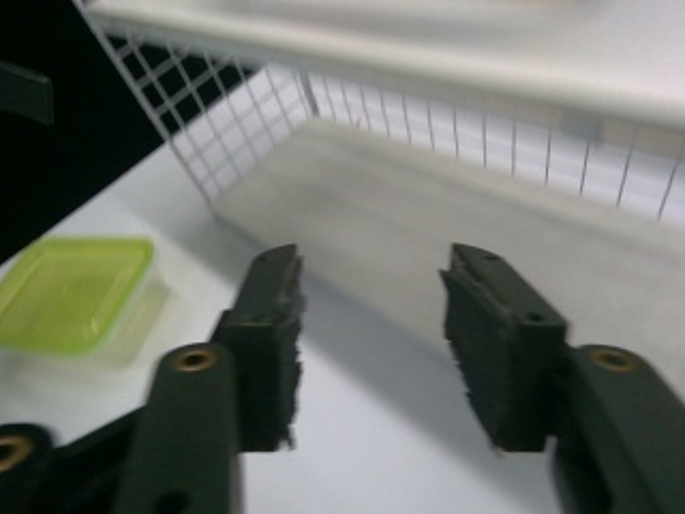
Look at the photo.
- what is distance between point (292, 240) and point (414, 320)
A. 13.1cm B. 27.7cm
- A
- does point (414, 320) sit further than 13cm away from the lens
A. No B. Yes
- B
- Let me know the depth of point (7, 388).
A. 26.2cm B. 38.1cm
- B
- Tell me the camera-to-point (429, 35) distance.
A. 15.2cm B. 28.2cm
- A
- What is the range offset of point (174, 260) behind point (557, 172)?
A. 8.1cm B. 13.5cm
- A
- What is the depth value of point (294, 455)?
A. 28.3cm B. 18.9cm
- A
